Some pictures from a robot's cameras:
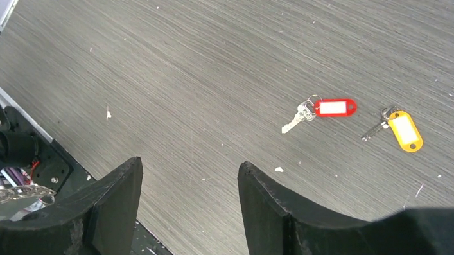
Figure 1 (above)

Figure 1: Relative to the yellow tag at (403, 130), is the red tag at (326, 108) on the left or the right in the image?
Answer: left
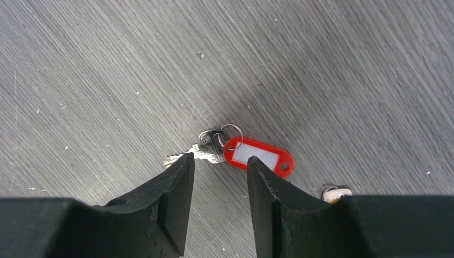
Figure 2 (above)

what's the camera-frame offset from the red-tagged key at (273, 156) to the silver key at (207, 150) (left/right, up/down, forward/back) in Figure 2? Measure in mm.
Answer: left 45 millimeters, up 3 millimeters, forward 7 millimeters
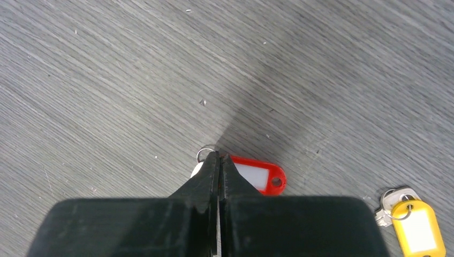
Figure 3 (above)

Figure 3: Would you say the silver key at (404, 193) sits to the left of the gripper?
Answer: nope
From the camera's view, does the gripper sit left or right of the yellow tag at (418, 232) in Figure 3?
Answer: left
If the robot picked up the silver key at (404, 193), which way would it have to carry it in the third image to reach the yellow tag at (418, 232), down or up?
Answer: down
